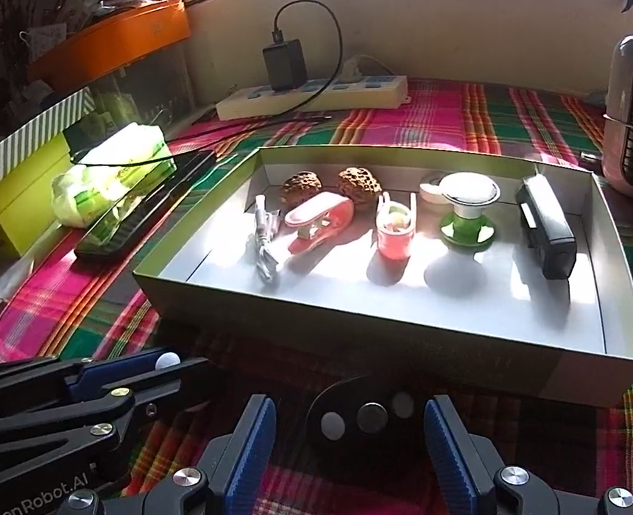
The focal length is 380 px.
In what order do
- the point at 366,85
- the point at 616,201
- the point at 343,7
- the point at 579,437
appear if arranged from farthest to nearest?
the point at 343,7 → the point at 366,85 → the point at 616,201 → the point at 579,437

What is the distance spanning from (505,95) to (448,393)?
1.440ft

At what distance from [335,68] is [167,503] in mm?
586

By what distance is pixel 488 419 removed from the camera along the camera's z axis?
127 mm

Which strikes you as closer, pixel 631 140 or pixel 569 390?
pixel 569 390

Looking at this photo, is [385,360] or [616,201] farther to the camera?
[616,201]

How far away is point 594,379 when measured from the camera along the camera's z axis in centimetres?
10.5

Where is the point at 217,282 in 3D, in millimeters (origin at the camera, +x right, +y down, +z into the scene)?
(-60, 14, 221)

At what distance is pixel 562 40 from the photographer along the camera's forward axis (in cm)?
37.4

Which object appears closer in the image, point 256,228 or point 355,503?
point 355,503

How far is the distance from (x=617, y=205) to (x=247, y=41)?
0.568 m

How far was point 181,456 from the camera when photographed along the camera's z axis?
5.55 inches

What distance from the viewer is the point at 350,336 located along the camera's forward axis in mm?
144

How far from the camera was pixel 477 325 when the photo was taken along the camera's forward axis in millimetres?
162

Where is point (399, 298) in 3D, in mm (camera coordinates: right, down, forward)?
(41, 20, 184)

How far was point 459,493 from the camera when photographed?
70 millimetres

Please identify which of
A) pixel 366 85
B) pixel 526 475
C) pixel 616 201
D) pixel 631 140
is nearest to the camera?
pixel 526 475

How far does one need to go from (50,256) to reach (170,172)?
6.43 inches

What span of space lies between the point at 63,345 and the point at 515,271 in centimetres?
29.1

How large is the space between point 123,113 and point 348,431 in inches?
21.46

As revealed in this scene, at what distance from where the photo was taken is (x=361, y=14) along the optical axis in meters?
0.467

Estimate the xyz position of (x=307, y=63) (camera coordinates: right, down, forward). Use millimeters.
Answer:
(-19, -309, 537)

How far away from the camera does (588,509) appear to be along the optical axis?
2.07 inches
